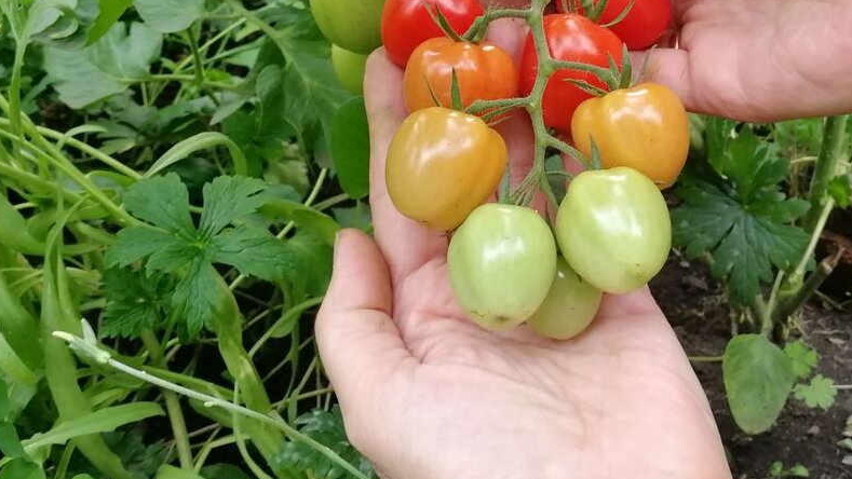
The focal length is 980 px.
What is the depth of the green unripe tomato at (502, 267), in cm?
23.3
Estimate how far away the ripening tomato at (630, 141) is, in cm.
25.4
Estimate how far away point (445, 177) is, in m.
0.250
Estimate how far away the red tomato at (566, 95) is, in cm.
27.2
